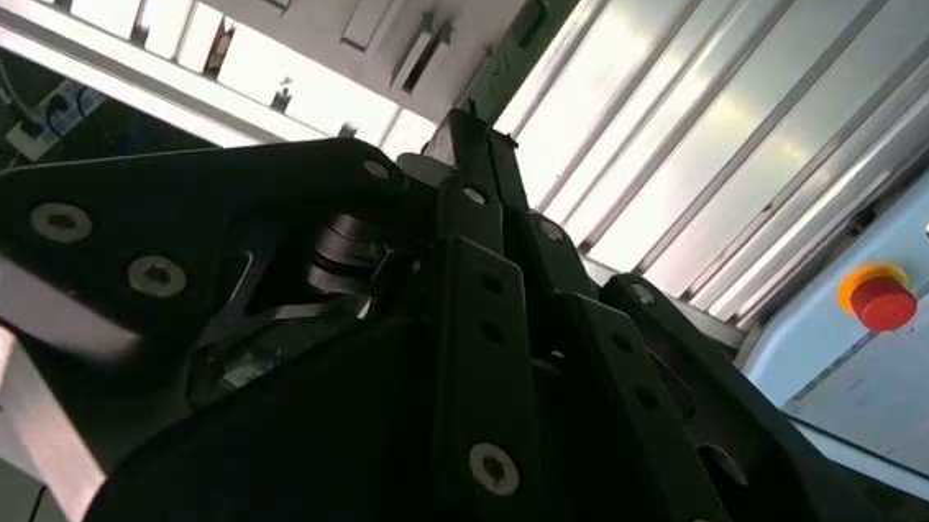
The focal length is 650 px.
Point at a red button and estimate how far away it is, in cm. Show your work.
Pixel: (883, 306)
Opposite edges: (863, 323), (902, 285)
Span in the image = √((902 - 863)² + (323 - 285)²) = 54 px
Actual span ≈ 2.8 cm
Depth = focal length × actual span / span in the image = 650 × 2.8 / 54 = 33.7 cm
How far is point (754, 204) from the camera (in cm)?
37.7
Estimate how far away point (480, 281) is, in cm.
9.5
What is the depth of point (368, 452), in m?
0.07
